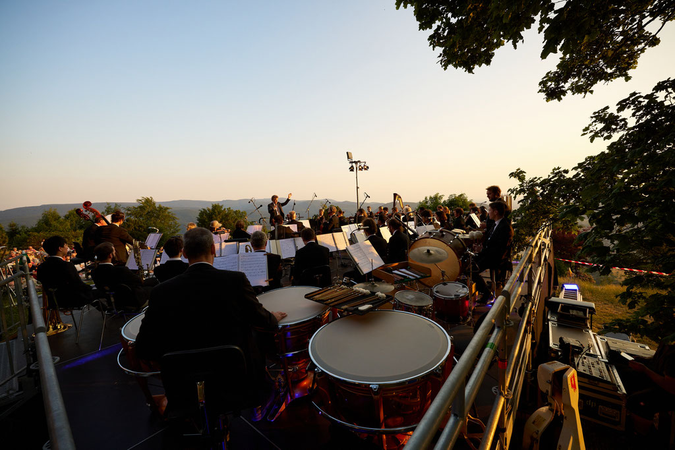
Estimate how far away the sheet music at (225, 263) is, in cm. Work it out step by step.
Opposite edges: (213, 262), (238, 262)
Real size ~ 35.6 cm
Size in the image = 238 - 213 = 25 px
Focal length ~ 270 px
Depth = focal length * real size / size in the image = 270 * 35.6 / 25 = 384.5 cm
